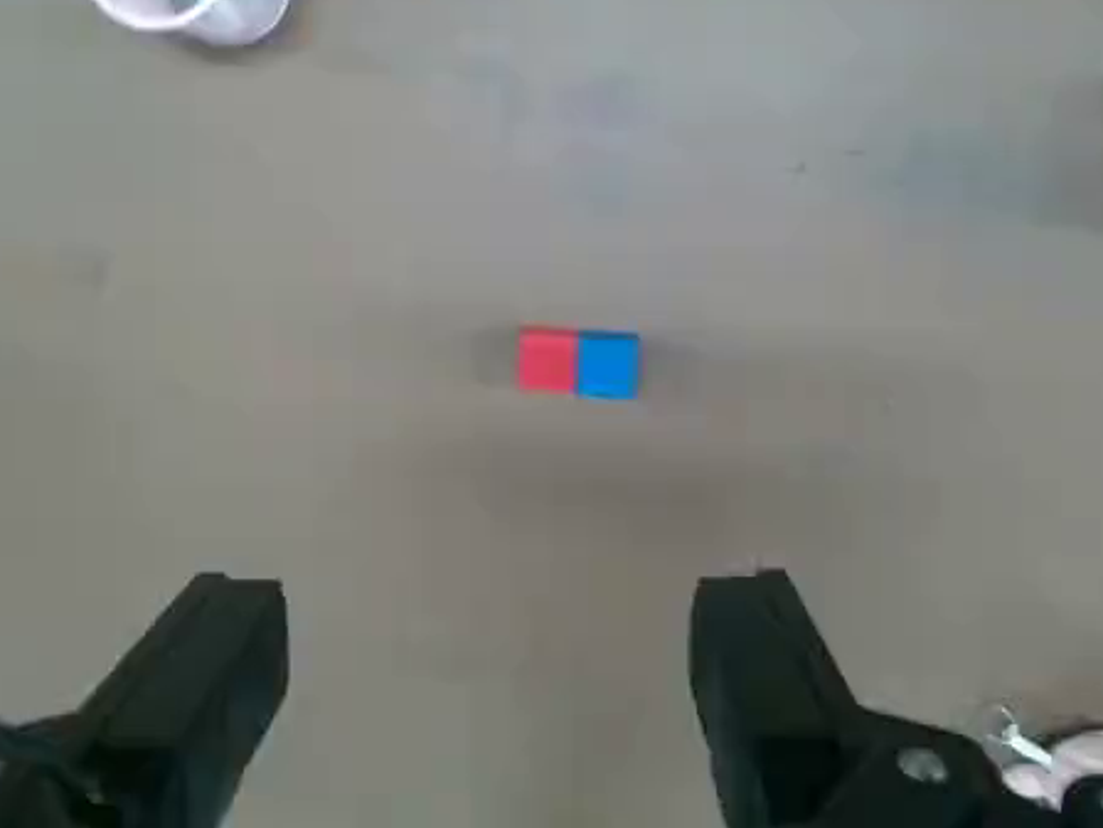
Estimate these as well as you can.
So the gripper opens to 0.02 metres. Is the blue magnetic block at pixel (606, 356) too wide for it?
Yes

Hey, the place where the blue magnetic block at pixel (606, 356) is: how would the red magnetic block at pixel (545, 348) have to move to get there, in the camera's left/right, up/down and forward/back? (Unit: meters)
0.037 metres right, 0.004 metres down, 0.002 metres back

